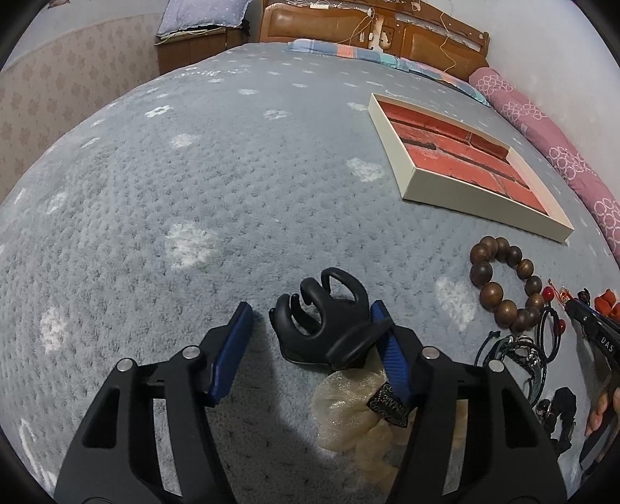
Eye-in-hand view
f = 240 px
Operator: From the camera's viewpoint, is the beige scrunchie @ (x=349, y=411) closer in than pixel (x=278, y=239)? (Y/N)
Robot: Y.
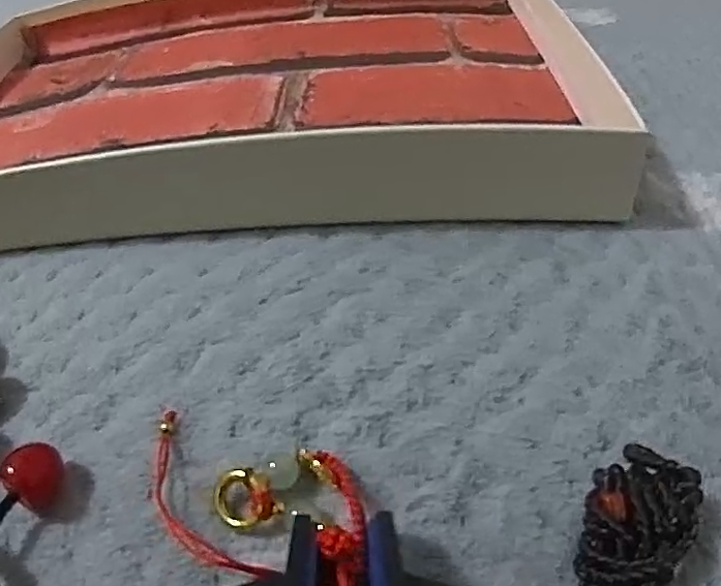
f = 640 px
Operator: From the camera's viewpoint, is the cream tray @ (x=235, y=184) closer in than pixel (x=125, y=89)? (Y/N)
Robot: Y.
